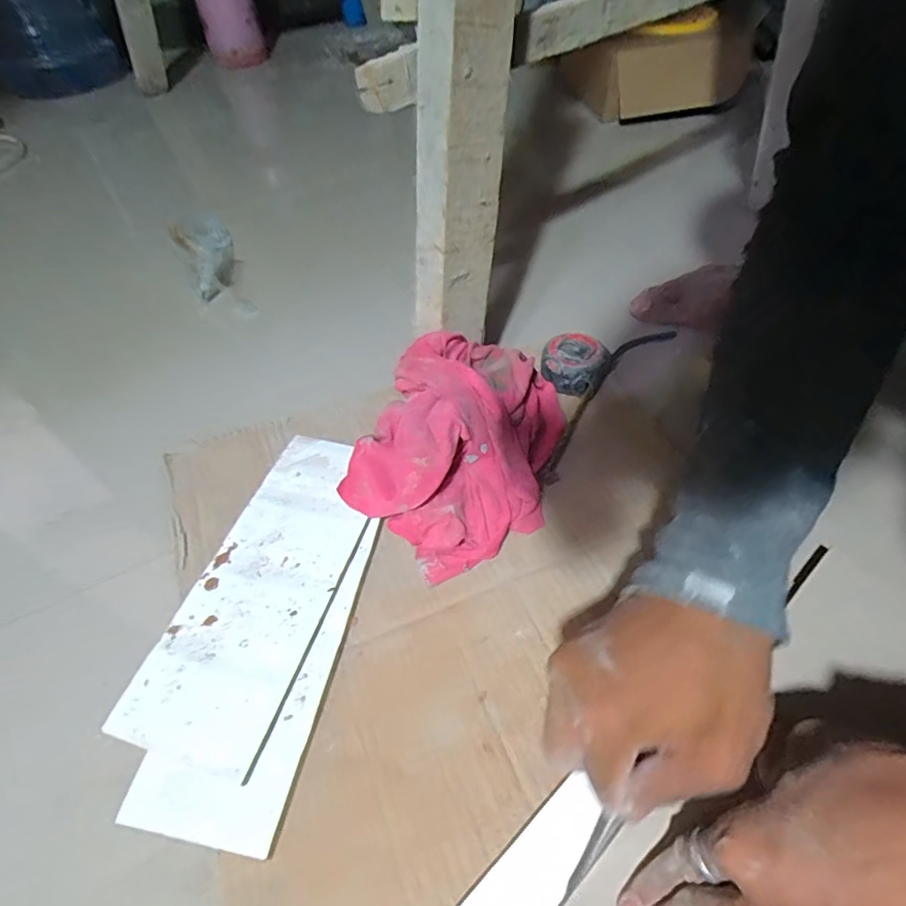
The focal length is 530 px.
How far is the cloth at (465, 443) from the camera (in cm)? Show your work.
Edges: (533, 361), (423, 571)
Actual size ≈ 18.7 cm
Size in the image = √((533 - 423)² + (571 - 361)²) = 237 px
Depth = focal length × actual size / size in the image = 530 × 18.7 / 237 = 41.8 cm
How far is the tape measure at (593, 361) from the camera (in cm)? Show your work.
Edges: (547, 341), (673, 338)
Actual size ≈ 12.5 cm
Size in the image = √((673 - 547)² + (341 - 338)²) = 126 px
Depth = focal length × actual size / size in the image = 530 × 12.5 / 126 = 52.6 cm
